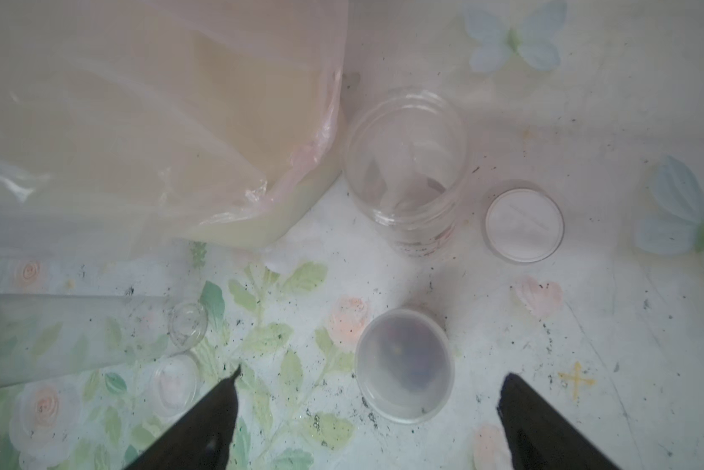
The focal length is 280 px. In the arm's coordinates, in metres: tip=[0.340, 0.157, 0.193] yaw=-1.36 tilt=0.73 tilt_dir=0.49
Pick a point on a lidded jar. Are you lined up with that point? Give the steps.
Lidded jar: at (405, 364)
Spot straight below the gripper: (396, 355)
Gap right in the picture ≈ 0.005 m
Gap up in the picture ≈ -0.003 m
Picture right, in the arm's axes = (cos(yaw), sin(yaw)) = (cos(-1.36), sin(-1.36)) = (0.209, -0.978)
Picture up, in the arm's axes = (-sin(yaw), cos(yaw)) = (0.978, 0.209)
Move = gap right × picture right + gap up × picture up = 0.005 × (0.209, -0.978) + (-0.003) × (0.978, 0.209) = (-0.002, -0.006) m
Goal = tip + move = (0.340, 0.157) + (-0.002, -0.006) = (0.338, 0.151) m
Distance to move = √((-0.002)² + (-0.006)²) = 0.006 m
Lined up (within 0.02 m)? 0.006 < 0.02, so yes
